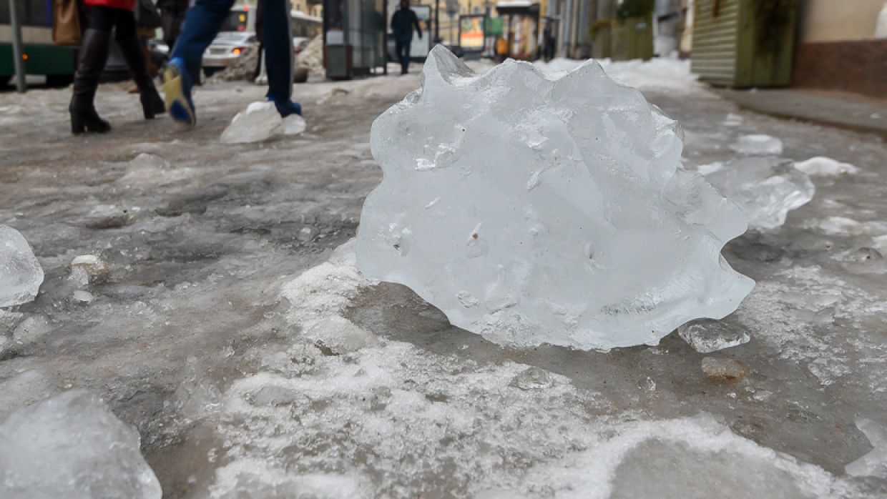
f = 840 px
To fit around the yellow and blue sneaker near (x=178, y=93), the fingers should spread 0.1m.
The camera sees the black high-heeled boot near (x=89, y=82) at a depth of 3.1m.
